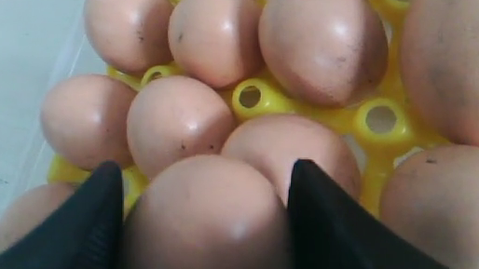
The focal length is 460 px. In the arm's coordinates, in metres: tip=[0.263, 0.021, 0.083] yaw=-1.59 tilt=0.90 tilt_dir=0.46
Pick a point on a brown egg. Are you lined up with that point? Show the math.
Brown egg: pixel (207, 248)
Where the gripper would land if lowered vertically: (207, 193)
Gap right in the picture ~ 0.012 m
Gap up in the picture ~ -0.015 m
Picture right, in the arm's axes = (cos(yaw), sin(yaw)) = (cos(-1.59), sin(-1.59)) = (-0.019, -1.000)
Picture up, in the arm's axes = (-sin(yaw), cos(yaw)) = (1.000, -0.019)
Move = gap right * picture right + gap up * picture up = 0.012 * (-0.019, -1.000) + (-0.015) * (1.000, -0.019) = (-0.015, -0.012) m
Target = tip + move = (0.263, 0.021) + (-0.015, -0.012) = (0.248, 0.009) m
Length of the move = sqrt((-0.015)**2 + (-0.012)**2) = 0.019 m
Lined up (within 0.02 m)? 0.019 < 0.02, so yes
